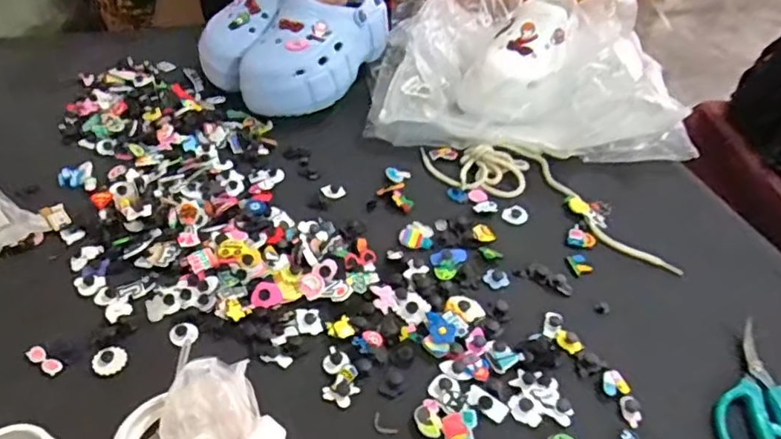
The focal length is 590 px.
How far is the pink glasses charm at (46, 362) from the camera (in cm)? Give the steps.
Edges: (29, 349), (59, 372)
True span ≈ 3.4 cm
Apparent span = √((59 − 29)² + (372 − 349)²) = 38 px
Depth = focal length × true span / apparent span = 590 × 3.4 / 38 = 52.8 cm
